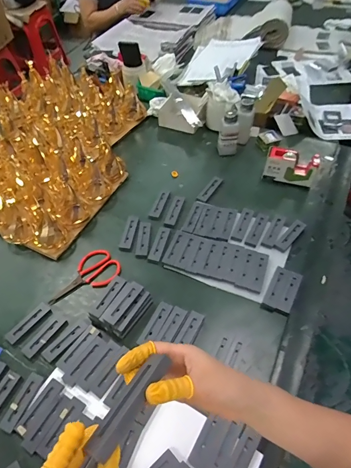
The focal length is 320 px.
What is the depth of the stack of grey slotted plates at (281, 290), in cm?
72.3
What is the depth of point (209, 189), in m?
0.92
